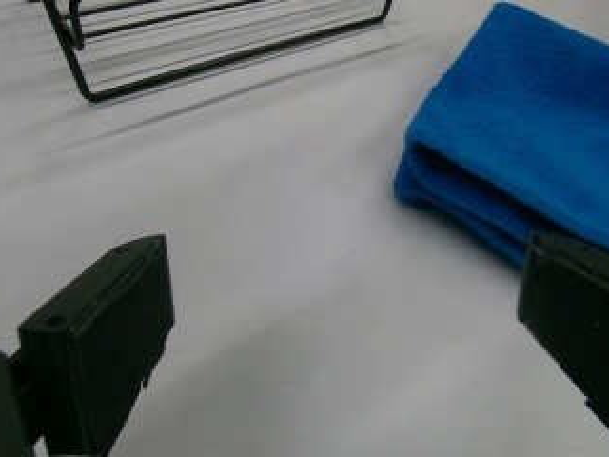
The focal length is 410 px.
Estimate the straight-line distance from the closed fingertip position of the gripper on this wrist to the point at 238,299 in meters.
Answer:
0.052

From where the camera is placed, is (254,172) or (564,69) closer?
(254,172)

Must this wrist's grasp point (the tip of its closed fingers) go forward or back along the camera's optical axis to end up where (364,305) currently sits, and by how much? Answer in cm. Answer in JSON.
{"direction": "forward", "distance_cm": 4.1}

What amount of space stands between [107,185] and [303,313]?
0.098 meters

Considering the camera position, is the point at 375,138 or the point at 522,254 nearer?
the point at 522,254

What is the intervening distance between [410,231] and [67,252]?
136 mm

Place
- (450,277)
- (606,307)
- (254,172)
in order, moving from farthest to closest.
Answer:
(254,172) > (450,277) > (606,307)

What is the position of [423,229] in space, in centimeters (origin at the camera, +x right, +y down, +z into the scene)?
(5.2, 0.0, 17.9)

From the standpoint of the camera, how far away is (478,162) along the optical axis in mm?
175

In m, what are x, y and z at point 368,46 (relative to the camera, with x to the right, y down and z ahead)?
(0.040, -0.115, 0.260)

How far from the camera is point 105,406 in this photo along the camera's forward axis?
68 mm

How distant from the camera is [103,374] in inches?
2.65

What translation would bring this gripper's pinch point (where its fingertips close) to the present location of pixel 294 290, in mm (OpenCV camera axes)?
(-13, 16, 41)

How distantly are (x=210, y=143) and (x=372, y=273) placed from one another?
9.6 cm

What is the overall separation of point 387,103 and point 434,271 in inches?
4.16

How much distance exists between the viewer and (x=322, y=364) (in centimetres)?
14.0

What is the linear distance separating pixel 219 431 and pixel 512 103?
0.208m

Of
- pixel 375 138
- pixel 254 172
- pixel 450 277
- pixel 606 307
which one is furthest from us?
pixel 375 138

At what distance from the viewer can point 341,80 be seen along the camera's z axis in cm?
23.5

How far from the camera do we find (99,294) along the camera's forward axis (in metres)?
0.069

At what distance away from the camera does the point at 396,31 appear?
0.275 metres

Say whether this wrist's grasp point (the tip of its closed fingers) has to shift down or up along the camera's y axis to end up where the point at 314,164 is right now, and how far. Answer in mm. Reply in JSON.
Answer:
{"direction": "up", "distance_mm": 37}

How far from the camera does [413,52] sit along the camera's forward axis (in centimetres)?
26.3

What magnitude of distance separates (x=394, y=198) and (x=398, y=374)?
0.079m

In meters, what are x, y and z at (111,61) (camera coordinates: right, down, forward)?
(-0.104, -0.089, 0.220)

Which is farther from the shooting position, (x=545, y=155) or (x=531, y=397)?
(x=545, y=155)

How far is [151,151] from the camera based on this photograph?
0.612ft
